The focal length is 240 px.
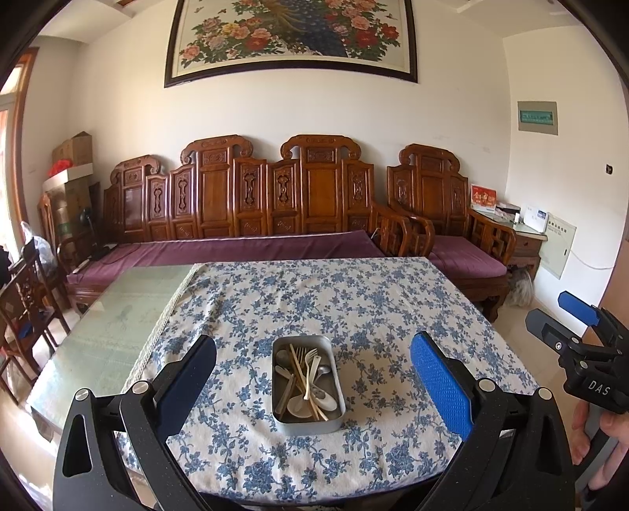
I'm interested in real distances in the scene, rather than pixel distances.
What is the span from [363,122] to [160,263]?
1545mm

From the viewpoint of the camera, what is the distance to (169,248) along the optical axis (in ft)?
4.430

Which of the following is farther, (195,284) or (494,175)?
(494,175)

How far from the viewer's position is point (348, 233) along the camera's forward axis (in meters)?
1.534

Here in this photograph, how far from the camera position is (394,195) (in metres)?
1.547

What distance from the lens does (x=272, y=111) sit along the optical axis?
133.0cm

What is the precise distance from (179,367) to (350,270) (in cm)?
82.9

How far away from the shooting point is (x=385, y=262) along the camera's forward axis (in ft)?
3.101

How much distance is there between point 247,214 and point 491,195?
1.896 m

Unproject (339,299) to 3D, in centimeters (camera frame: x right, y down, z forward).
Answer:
(7.6, 9.5, 72.2)

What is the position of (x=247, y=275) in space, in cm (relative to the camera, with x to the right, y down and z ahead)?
(-23.5, 2.7, 83.5)

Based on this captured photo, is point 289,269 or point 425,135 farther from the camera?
point 425,135

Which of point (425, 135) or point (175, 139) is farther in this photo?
point (425, 135)

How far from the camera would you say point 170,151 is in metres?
1.359

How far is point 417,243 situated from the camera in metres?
1.179

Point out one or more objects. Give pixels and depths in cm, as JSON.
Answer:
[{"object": "blue-flowered cloth", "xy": [345, 299], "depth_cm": 72.2}, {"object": "white fork", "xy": [308, 361], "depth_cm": 49.2}, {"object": "grey metal tin", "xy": [307, 421], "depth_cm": 35.2}, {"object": "armchair", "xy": [452, 243], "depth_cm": 141.8}]

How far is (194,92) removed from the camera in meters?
1.191

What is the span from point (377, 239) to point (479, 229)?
825 millimetres
